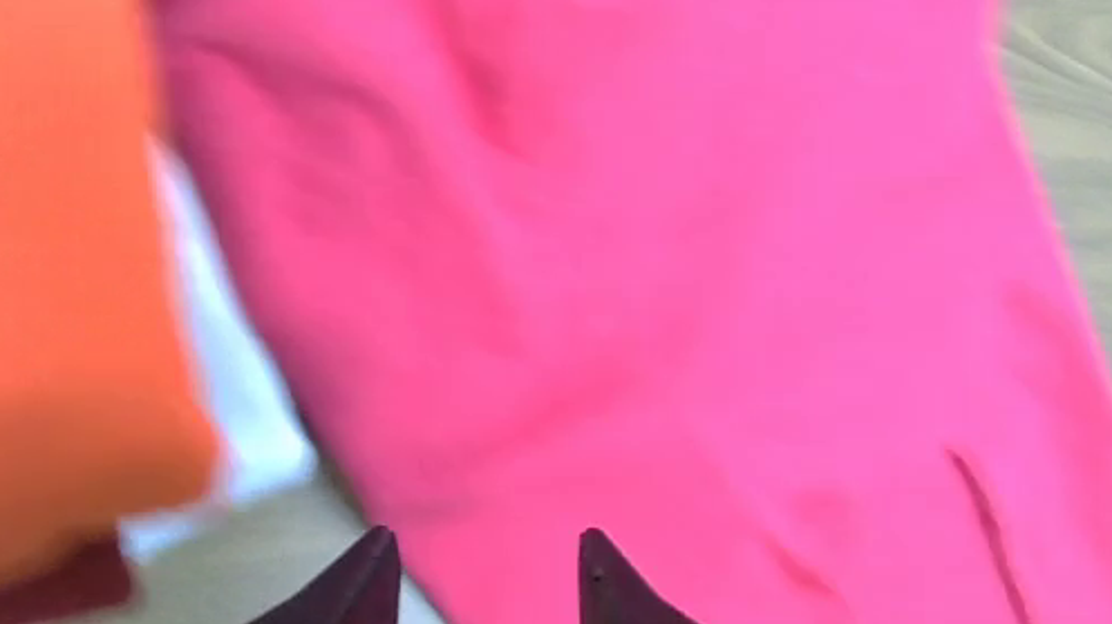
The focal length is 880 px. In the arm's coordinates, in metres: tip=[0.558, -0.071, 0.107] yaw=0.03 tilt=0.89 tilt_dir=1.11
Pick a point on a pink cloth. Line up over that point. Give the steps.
Pink cloth: pixel (636, 233)
Going straight down, the gripper lands at: (338, 477)
Gap right in the picture ~ 0.087 m
Gap up in the picture ~ 0.062 m
Picture right, in the arm's axes = (cos(yaw), sin(yaw)) = (cos(0.03), sin(0.03)) = (1.000, 0.030)
Picture up, in the arm's axes = (-sin(yaw), cos(yaw)) = (-0.030, 1.000)
Move = gap right * picture right + gap up * picture up = 0.087 * (1.000, 0.030) + 0.062 * (-0.030, 1.000) = (0.085, 0.065) m
Goal = tip + move = (0.558, -0.071) + (0.085, 0.065) = (0.643, -0.006) m
Length of the move = sqrt(0.085**2 + 0.065**2) = 0.107 m
Lined up before moving (within 0.02 m)? 0.107 >= 0.02, so no
